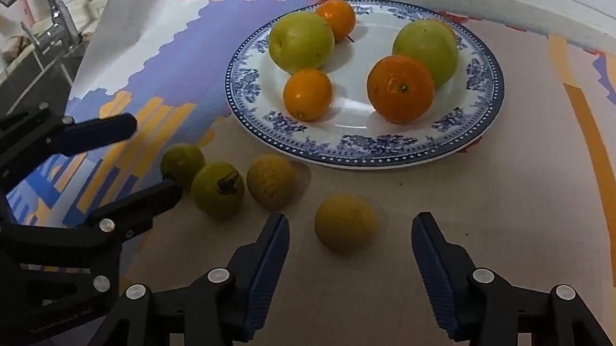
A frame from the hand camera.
How wide is the larger orange near (400, 85) where the fingers would close on it? I need it in inches. Digits only.
Answer: 1.6
What is the distance between the camera and the green fruit near (302, 42)? I need it in inches. Digits only.
Answer: 7.7
Camera distance of the plate? I need it in inches. Digits only.
Answer: 6.8
